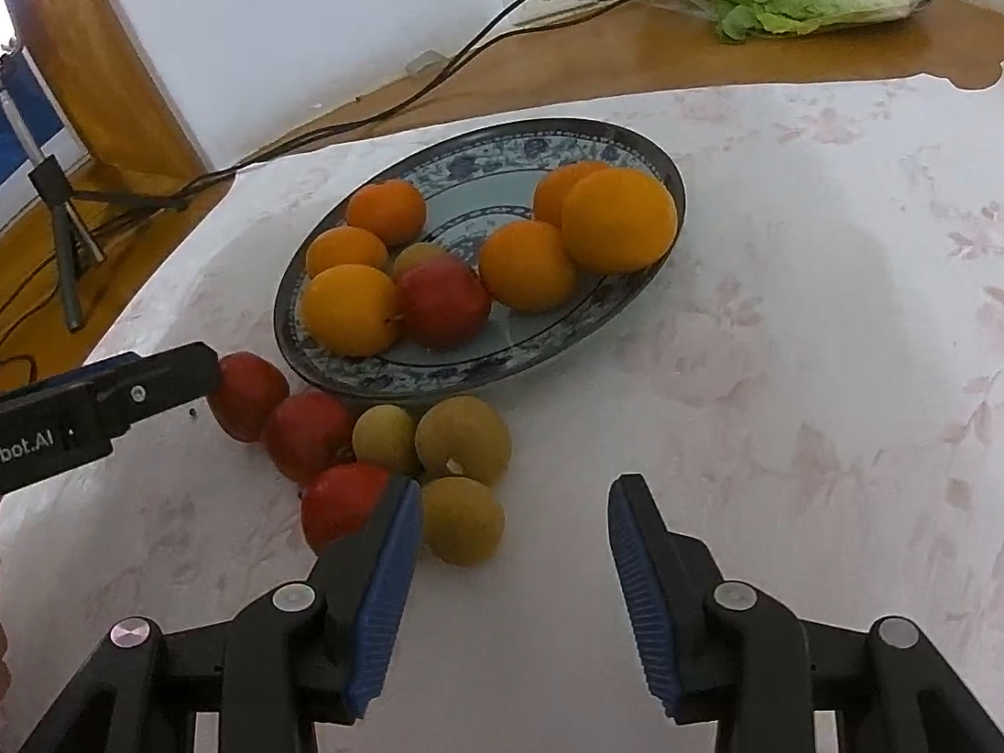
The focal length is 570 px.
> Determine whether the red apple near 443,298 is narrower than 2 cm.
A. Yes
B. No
B
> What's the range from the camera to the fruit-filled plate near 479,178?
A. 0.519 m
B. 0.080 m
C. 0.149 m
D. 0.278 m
D
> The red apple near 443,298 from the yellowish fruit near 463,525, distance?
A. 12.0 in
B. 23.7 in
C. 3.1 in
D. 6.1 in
C
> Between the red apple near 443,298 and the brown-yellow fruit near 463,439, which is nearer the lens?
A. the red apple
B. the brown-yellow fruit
B
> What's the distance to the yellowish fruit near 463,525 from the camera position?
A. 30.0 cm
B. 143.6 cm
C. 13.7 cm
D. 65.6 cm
C
